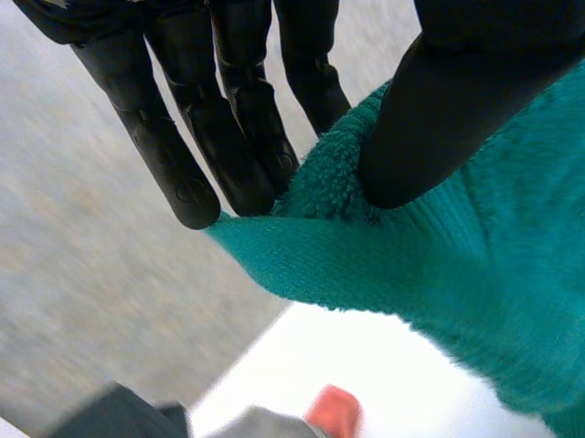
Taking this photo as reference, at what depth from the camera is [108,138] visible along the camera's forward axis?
60.1 centimetres

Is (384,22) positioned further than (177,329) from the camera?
Yes

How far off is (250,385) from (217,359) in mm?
111

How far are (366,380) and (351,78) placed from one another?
1.987 ft

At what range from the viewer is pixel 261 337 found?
716 mm

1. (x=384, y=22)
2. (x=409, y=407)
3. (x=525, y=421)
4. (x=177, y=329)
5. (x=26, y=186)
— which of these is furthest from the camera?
(x=384, y=22)

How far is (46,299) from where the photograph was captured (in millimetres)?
579

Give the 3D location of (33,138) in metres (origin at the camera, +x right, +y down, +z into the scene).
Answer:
(-0.411, -0.133, 0.561)

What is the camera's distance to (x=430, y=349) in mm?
419

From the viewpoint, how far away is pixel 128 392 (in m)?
0.356

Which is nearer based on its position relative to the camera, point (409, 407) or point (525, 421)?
point (525, 421)

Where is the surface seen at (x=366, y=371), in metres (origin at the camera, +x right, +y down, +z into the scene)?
(0.093, 0.192, 0.457)

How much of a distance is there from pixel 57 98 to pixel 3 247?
251 mm

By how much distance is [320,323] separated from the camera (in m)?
0.615

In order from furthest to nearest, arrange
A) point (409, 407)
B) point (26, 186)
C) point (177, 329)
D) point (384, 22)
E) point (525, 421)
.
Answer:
1. point (384, 22)
2. point (177, 329)
3. point (26, 186)
4. point (409, 407)
5. point (525, 421)

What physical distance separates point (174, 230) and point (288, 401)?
34.8 cm

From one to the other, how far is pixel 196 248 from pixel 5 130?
1.138 feet

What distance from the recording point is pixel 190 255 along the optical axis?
662 mm

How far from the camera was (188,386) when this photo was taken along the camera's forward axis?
672 mm

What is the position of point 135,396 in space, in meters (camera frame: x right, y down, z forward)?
(-0.157, 0.174, 0.354)

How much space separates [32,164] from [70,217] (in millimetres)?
99

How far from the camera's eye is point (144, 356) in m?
0.640

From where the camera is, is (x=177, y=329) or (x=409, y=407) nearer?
(x=409, y=407)
